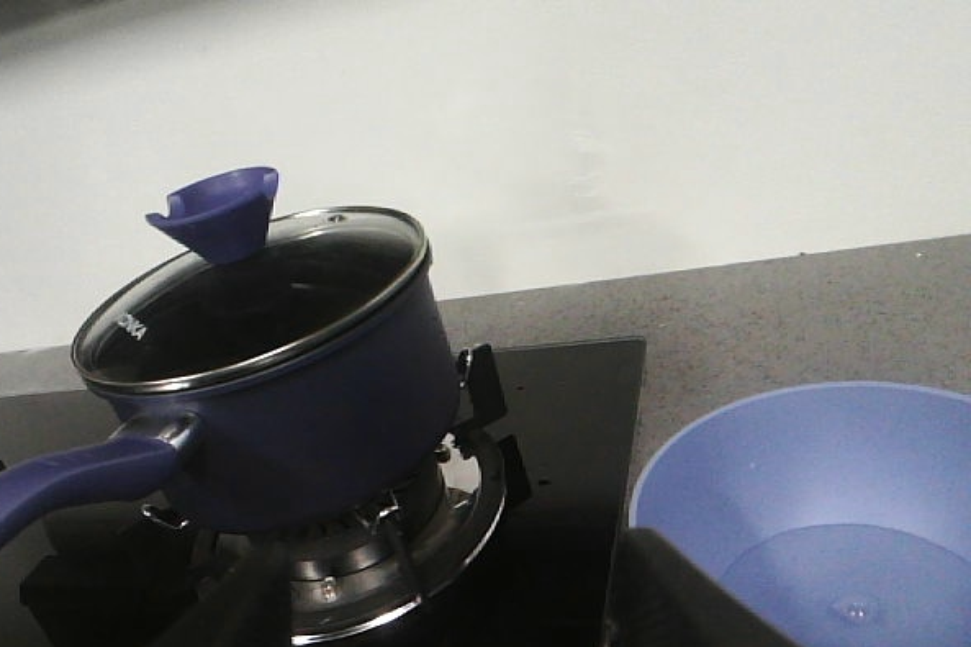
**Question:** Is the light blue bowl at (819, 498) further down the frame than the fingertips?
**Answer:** No

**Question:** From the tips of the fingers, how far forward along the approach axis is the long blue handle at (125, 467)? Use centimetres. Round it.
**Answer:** 17 centimetres

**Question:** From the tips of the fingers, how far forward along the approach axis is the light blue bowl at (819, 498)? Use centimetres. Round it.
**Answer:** 19 centimetres

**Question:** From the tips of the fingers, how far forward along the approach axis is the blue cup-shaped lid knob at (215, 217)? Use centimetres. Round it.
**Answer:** 26 centimetres

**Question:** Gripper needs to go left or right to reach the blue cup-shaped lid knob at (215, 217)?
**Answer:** Left

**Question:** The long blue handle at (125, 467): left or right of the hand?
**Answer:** Left

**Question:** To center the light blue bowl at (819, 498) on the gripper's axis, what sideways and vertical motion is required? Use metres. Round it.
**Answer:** 0.15 metres to the right; 0.09 metres down

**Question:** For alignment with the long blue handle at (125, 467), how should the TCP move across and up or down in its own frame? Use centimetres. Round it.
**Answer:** 12 centimetres to the left; 6 centimetres down

